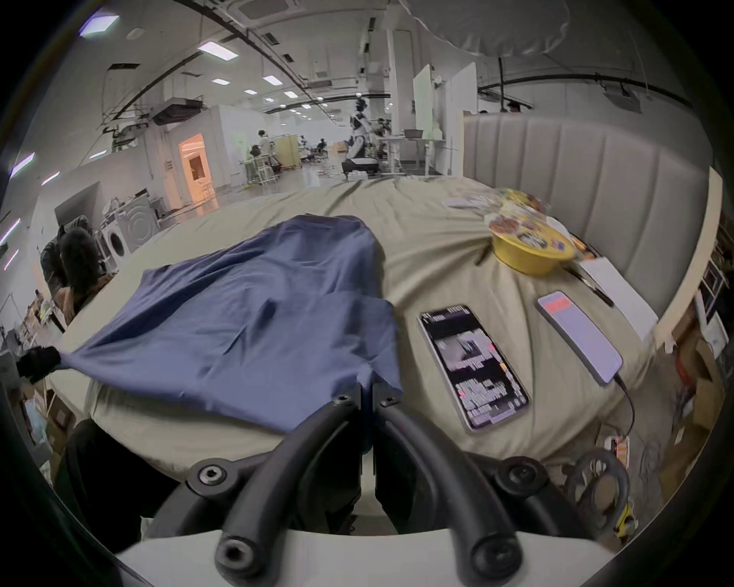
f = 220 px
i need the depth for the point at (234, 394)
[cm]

The camera is 17.2 centimeters from the point at (234, 394).

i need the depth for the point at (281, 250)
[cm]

The camera is 39.9 centimeters from the point at (281, 250).

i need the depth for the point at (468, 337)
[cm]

The camera is 22.2 centimeters from the point at (468, 337).

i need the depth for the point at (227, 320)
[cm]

The camera is 26.2 centimeters from the point at (227, 320).

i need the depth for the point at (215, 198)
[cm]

The camera is 464.5 centimeters from the point at (215, 198).

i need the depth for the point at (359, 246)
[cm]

The camera is 36.0 centimeters from the point at (359, 246).

